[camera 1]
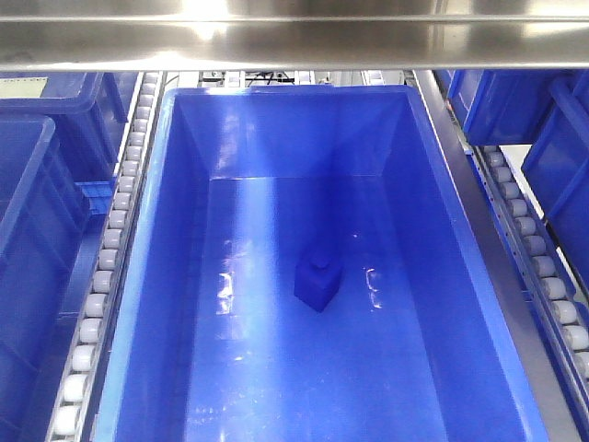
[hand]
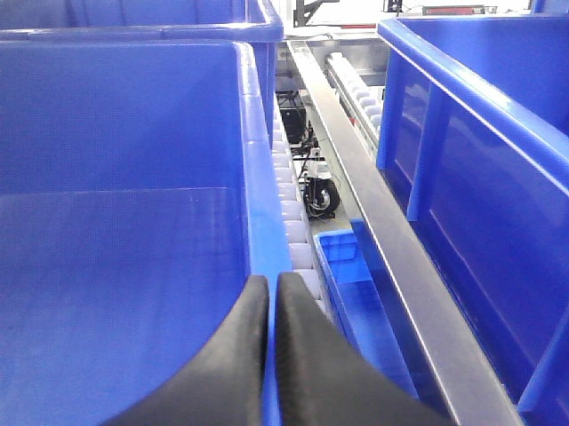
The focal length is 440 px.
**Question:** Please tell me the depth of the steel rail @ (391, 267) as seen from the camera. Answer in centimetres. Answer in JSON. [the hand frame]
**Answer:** {"result_cm": 33.2}

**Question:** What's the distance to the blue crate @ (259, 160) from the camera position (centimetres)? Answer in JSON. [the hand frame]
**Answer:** {"result_cm": 22.9}

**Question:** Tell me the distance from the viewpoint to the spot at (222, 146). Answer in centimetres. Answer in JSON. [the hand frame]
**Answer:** {"result_cm": 45.0}

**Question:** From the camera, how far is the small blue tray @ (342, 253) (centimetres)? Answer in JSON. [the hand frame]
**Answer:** {"result_cm": 104.6}

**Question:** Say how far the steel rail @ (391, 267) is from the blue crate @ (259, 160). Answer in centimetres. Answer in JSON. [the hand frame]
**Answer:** {"result_cm": 16.0}

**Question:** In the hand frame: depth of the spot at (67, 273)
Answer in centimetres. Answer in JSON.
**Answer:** {"result_cm": 37.6}

